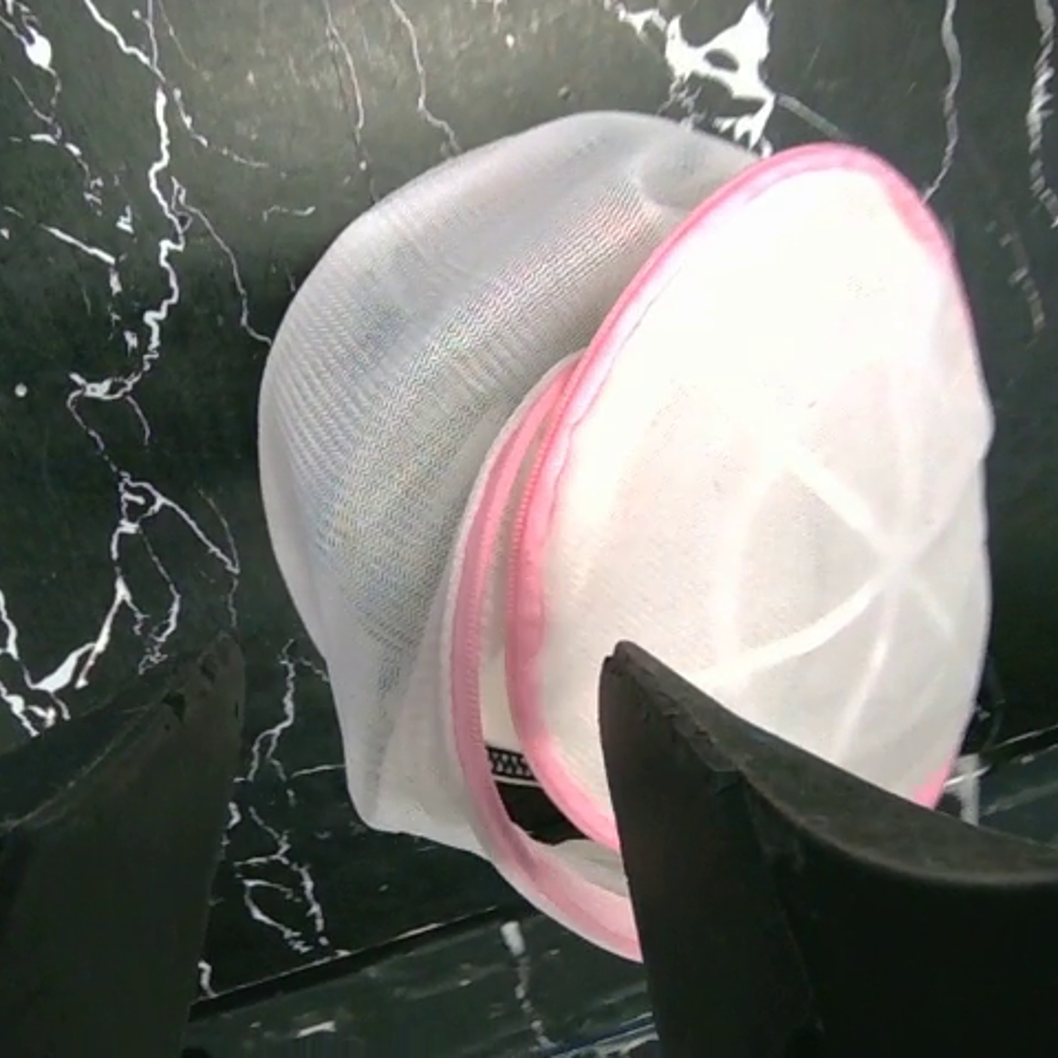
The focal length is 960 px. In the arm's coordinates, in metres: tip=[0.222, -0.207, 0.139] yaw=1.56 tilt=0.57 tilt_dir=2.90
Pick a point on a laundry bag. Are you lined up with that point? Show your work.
Laundry bag: pixel (627, 419)
Going straight down, the gripper lands at: (406, 616)
Offset right in the picture ~ 0.036 m
Offset up in the picture ~ 0.033 m
Picture right, in the arm's axes = (cos(yaw), sin(yaw)) = (cos(1.56), sin(1.56)) = (0.011, 1.000)
Picture up, in the arm's axes = (-sin(yaw), cos(yaw)) = (-1.000, 0.011)
Move = offset right * picture right + offset up * picture up = 0.036 * (0.011, 1.000) + 0.033 * (-1.000, 0.011) = (-0.033, 0.036) m
Goal = tip + move = (0.222, -0.207) + (-0.033, 0.036) = (0.189, -0.171) m
Length of the move = sqrt((-0.033)**2 + 0.036**2) = 0.049 m
Lined up (within 0.02 m)? 0.049 >= 0.02, so no
